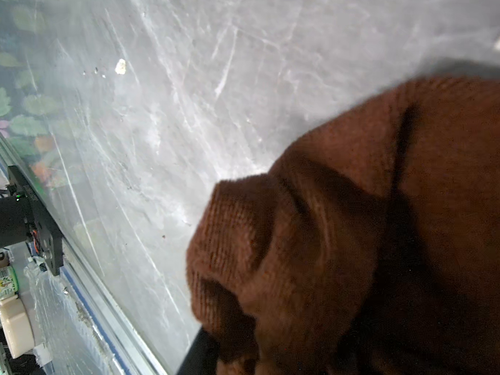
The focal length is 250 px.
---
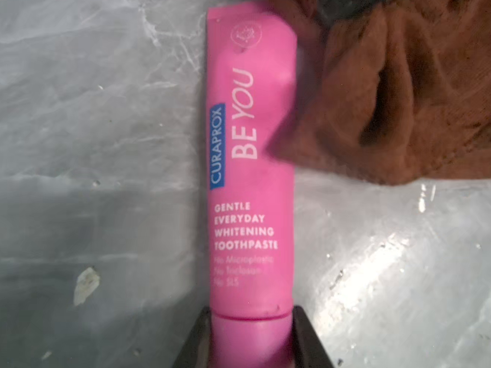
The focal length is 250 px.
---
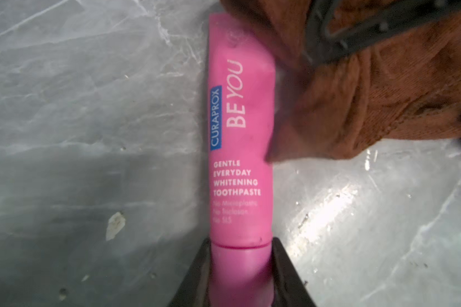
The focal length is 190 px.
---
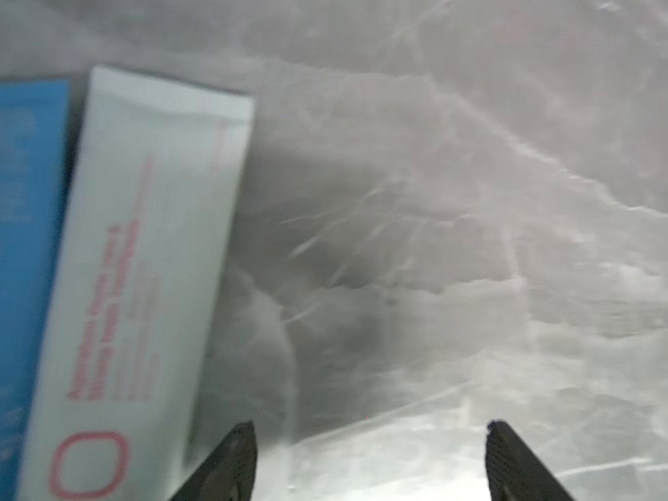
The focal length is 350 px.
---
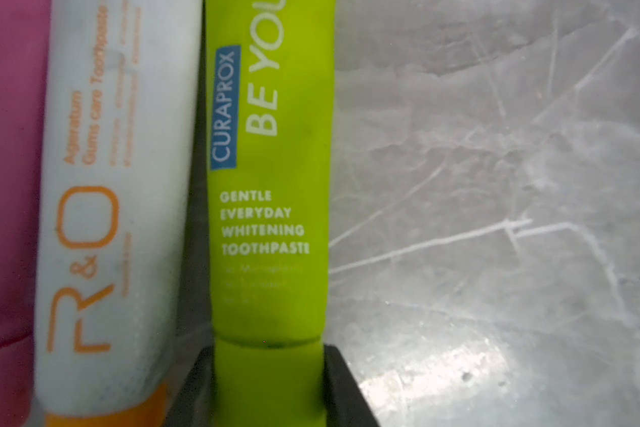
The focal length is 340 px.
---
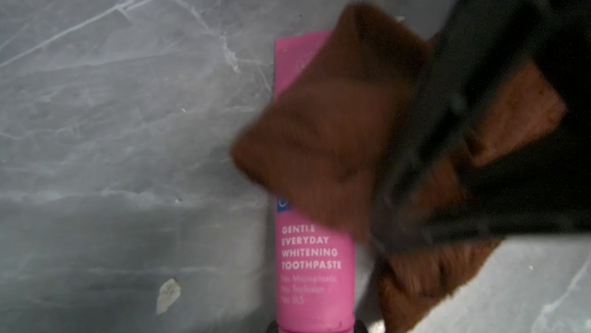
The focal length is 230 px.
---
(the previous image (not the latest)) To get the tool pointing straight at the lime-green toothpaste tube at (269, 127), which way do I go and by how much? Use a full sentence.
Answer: To face the lime-green toothpaste tube at (269, 127) head-on, the hand should translate 2mm to the left and 58mm up.
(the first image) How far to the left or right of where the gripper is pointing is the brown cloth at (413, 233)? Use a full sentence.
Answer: The side-to-side move that centers the gripper on the brown cloth at (413, 233) is 48mm to the right.
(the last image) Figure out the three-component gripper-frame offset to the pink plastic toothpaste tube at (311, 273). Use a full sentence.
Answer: Seen from the gripper's frame, the fingertips reach the pink plastic toothpaste tube at (311, 273) by moving 4mm to the left, 29mm up and 1mm forward.
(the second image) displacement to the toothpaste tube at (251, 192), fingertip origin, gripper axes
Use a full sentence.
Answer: Expressed in the hand's own frame, the displacement to the toothpaste tube at (251, 192) is 3mm to the left, 44mm up and 13mm forward.
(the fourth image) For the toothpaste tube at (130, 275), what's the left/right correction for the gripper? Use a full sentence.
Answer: The left/right gap between the gripper fingers and the toothpaste tube at (130, 275) measures 80mm to the left.
